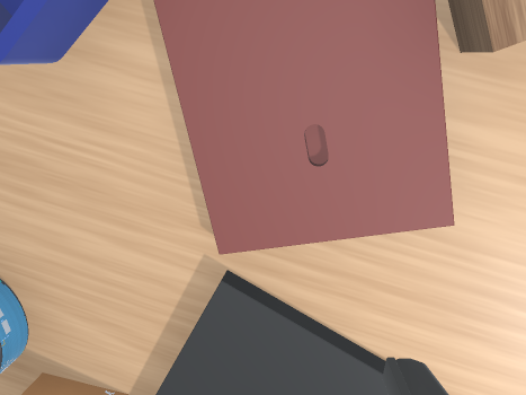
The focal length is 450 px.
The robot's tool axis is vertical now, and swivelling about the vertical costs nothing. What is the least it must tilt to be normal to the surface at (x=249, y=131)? 0°.
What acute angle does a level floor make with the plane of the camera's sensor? 20°.
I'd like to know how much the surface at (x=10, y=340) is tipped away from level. 90°.
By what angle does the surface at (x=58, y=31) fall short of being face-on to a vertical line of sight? 90°.
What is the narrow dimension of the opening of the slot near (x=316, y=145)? 1 centimeter.
